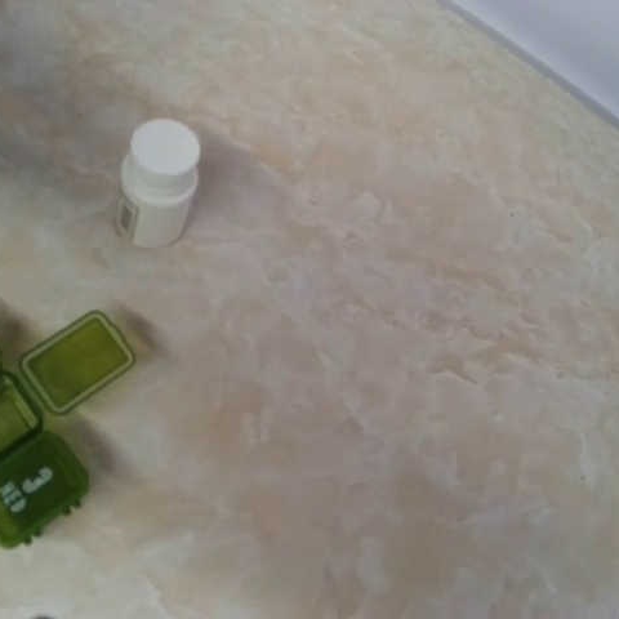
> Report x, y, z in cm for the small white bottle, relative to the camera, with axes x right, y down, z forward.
(-6.9, -5.2, 25.3)
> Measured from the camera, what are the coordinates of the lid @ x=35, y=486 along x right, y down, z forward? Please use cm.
(-10.8, 6.3, 22.0)
